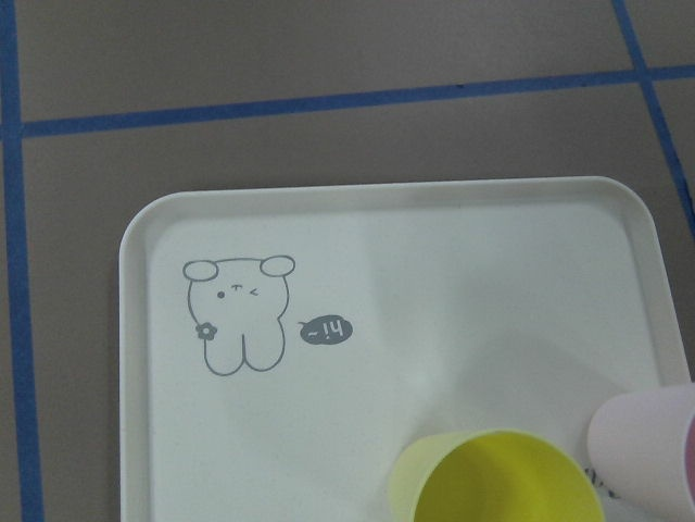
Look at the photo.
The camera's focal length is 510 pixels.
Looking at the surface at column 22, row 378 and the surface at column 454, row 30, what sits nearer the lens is the surface at column 22, row 378.
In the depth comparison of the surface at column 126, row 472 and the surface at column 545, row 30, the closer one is the surface at column 126, row 472.
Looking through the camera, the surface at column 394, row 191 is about 11.0 inches away.
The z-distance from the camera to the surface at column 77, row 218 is 9.9 inches.
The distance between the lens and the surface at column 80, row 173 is 10.0 inches.
